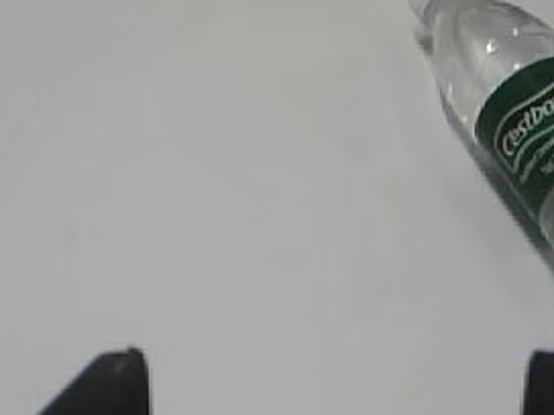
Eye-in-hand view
Out of the spot at (312, 320) and the spot at (43, 49), which one is the farther away?
Options: the spot at (312, 320) | the spot at (43, 49)
the spot at (43, 49)
Out of the spot at (216, 133) and the spot at (288, 322), which one is the farther away?
Options: the spot at (216, 133) | the spot at (288, 322)
the spot at (216, 133)
Out of the spot at (371, 125) and the spot at (271, 407), which one is the farther away?
Options: the spot at (271, 407) | the spot at (371, 125)
the spot at (371, 125)
Find the distance between the spot at (147, 263) and the camera.
Options: 44 centimeters | 21 centimeters | 91 centimeters | 186 centimeters
44 centimeters
Estimate how far the spot at (371, 125) lies from the spot at (216, 133) in the physical scene.
Options: 3 centimeters | 8 centimeters | 5 centimeters
8 centimeters
